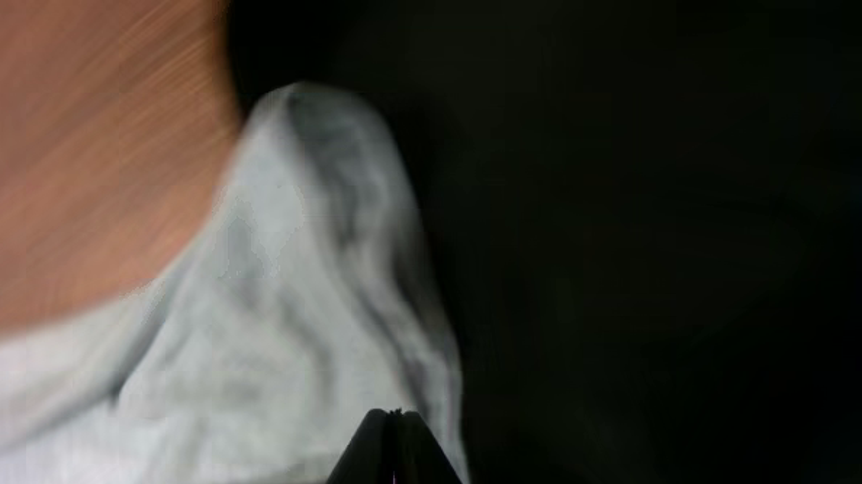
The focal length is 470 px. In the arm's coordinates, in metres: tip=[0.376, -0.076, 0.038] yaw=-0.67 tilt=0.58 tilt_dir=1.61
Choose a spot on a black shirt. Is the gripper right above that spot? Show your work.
Black shirt: at (630, 218)
Where the gripper would land: (454, 380)
Gap right in the image ≈ 0.045 m
Gap up in the image ≈ 0.046 m
Image right, in the arm's axes = (cos(yaw), sin(yaw)) = (cos(-0.67), sin(-0.67)) = (0.784, -0.621)
Image up, in the arm's axes = (-sin(yaw), cos(yaw)) = (0.621, 0.784)
Move = gap right · image right + gap up · image up = 0.045 · (0.784, -0.621) + 0.046 · (0.621, 0.784) = (0.064, 0.008) m
Target = tip + move = (0.376, -0.076) + (0.064, 0.008) = (0.440, -0.068) m
Distance to move = √(0.064² + 0.008²) = 0.064 m
Lined up (within 0.02 m)? 0.064 ≥ 0.02, so no
